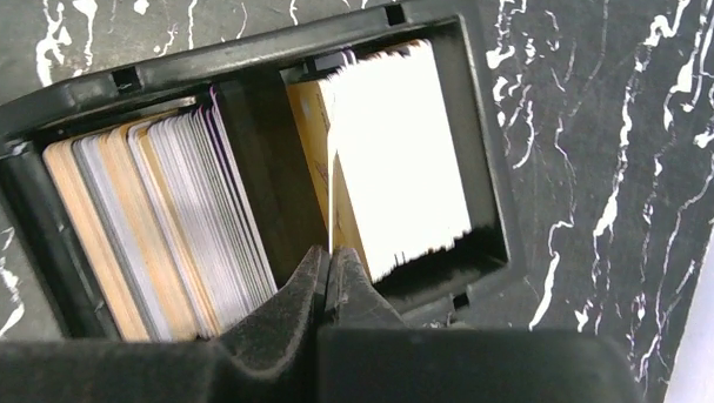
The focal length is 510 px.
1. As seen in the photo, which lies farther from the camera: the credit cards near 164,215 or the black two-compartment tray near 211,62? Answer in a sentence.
The credit cards sit farther back.
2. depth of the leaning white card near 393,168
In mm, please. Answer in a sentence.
I'd estimate 205 mm.
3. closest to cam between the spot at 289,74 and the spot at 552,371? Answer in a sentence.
It looks like the spot at 552,371 is nearer.
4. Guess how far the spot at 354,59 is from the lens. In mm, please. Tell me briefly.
Maybe 194 mm.
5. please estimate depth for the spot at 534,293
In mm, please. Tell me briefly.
Estimated at 322 mm.
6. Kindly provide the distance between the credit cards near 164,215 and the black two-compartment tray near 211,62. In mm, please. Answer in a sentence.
The distance is about 63 mm.
